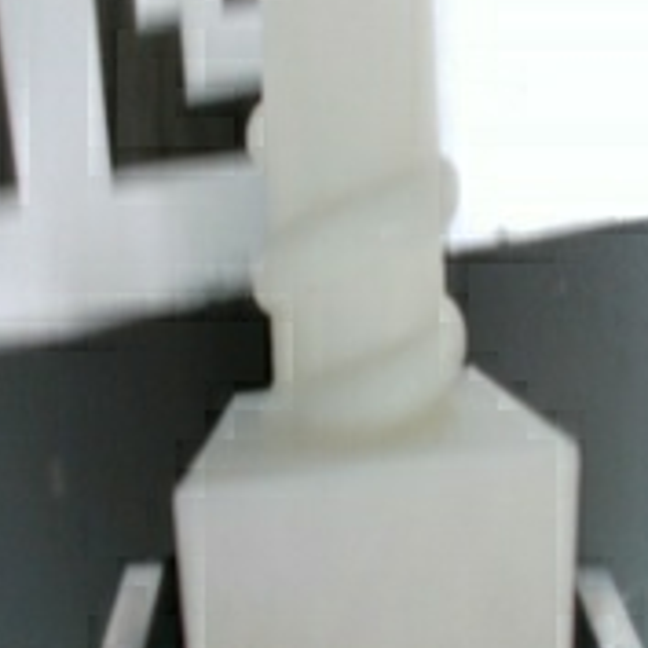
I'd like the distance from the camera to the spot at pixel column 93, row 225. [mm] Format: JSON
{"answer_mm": 92}

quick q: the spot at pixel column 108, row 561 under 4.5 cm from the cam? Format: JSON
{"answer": false}

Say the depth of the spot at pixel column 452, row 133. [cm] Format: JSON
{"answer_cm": 9.0}

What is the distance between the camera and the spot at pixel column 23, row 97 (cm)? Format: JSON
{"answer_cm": 8.7}

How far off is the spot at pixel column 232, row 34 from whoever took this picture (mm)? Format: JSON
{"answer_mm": 86}

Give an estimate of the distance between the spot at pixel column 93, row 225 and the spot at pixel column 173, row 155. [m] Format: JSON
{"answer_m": 0.014}

